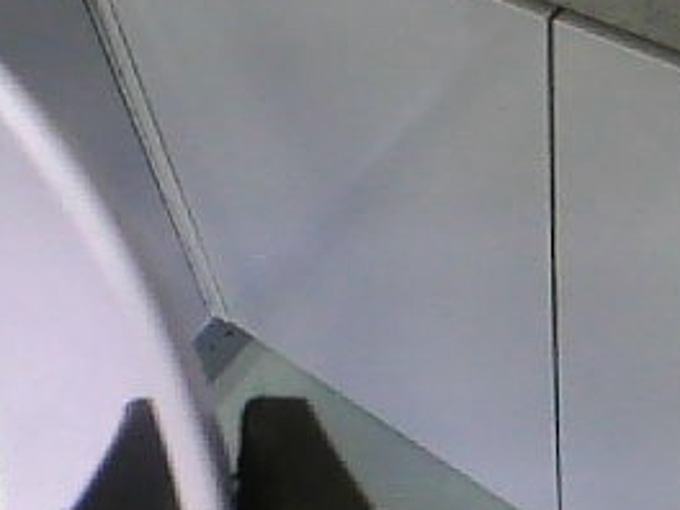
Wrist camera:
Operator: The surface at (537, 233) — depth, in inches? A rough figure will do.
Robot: Around 33 in.
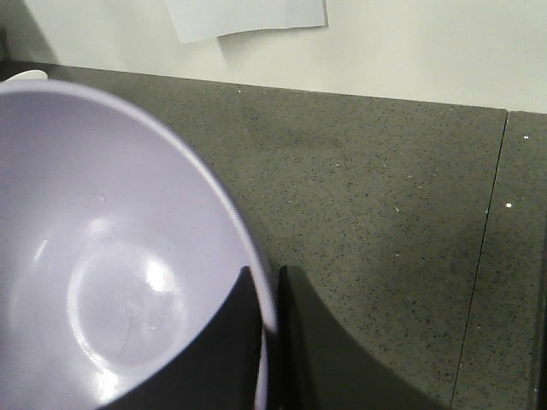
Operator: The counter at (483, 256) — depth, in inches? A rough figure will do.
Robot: Around 17 in.
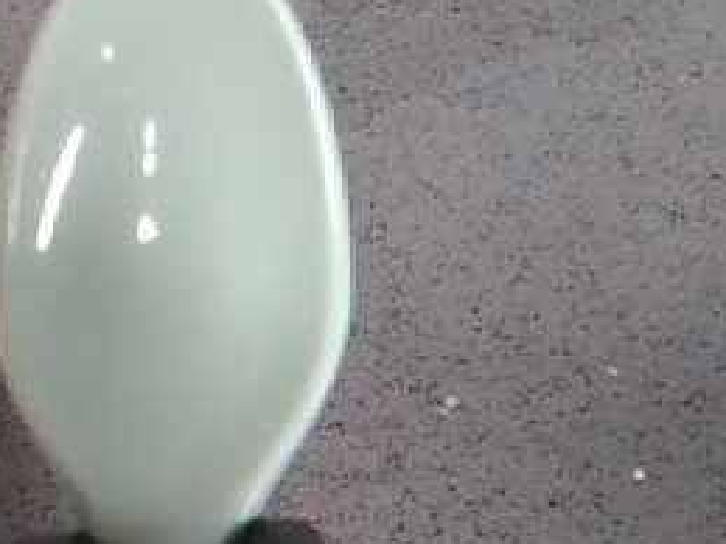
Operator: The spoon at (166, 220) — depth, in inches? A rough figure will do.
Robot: Around 5 in.
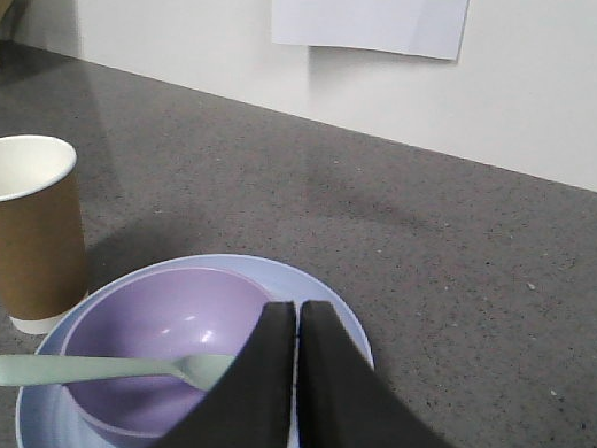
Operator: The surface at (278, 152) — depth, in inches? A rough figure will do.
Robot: Around 27 in.
